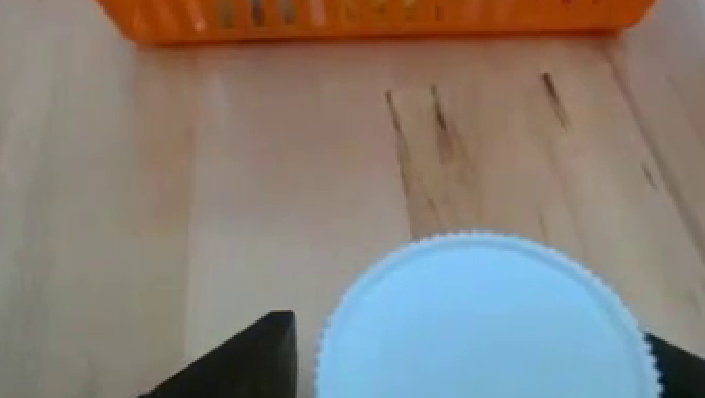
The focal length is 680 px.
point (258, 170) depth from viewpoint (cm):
15
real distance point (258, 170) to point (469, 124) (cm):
5
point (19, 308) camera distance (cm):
13
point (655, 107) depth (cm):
15
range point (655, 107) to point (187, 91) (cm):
11
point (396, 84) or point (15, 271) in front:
point (15, 271)
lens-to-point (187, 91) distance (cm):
16
